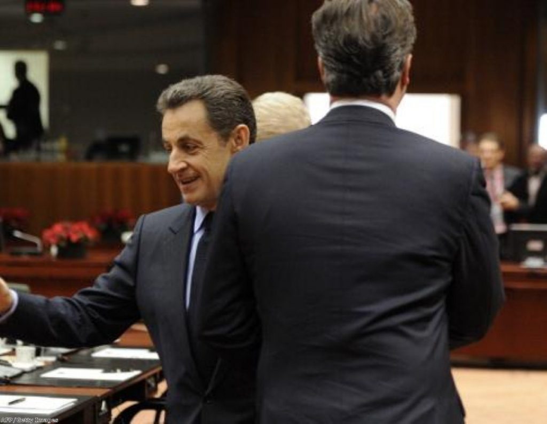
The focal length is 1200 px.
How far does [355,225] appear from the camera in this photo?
78.7 inches

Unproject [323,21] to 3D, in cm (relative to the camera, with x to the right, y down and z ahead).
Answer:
(9, -33, 204)

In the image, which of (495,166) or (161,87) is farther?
(161,87)

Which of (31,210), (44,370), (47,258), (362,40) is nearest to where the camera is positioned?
(362,40)

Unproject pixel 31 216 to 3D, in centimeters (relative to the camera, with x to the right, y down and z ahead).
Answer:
(-235, 4, 1166)

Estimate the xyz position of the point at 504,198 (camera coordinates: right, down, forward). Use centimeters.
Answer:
(178, -11, 926)

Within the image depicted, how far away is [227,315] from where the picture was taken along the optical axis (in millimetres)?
2141

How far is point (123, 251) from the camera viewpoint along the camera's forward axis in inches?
113

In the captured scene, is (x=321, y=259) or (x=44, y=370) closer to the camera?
(x=321, y=259)

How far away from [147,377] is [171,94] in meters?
1.65

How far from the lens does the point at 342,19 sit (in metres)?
2.02

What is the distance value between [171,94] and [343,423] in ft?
3.25

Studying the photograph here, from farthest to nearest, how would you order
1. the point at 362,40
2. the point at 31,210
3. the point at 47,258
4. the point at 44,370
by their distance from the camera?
the point at 31,210, the point at 47,258, the point at 44,370, the point at 362,40

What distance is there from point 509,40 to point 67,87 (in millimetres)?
4431

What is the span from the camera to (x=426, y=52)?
11.9 metres

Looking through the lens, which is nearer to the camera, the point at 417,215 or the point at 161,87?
the point at 417,215

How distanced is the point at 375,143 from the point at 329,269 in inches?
9.1

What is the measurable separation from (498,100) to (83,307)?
380 inches

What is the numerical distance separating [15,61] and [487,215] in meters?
10.3

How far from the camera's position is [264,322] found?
2088 mm

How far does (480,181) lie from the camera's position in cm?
206

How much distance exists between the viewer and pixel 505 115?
11969 millimetres

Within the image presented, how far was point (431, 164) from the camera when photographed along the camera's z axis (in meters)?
2.03
